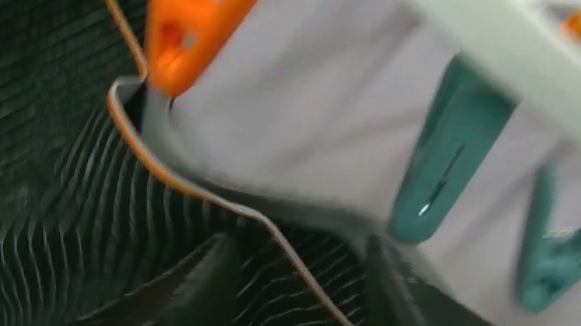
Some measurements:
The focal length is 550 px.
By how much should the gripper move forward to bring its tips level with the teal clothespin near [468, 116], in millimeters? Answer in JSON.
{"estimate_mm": 26}

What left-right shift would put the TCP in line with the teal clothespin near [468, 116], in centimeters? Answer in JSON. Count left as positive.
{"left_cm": -4}

